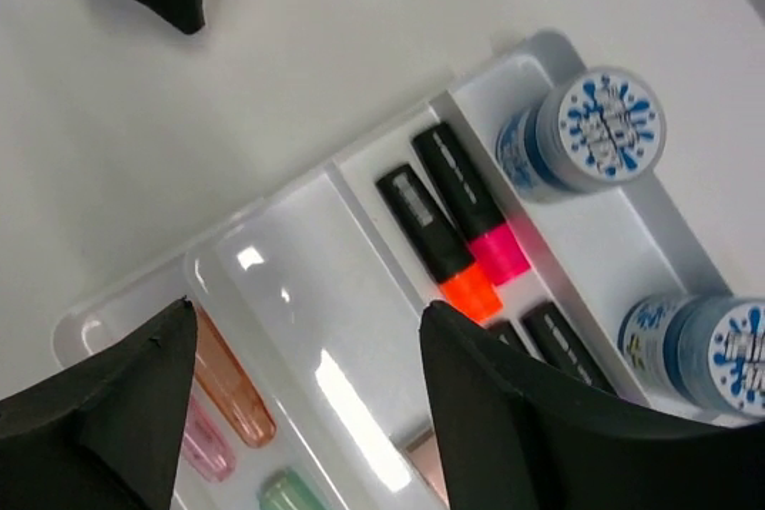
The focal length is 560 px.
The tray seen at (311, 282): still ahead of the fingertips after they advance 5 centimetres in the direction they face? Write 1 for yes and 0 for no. 1
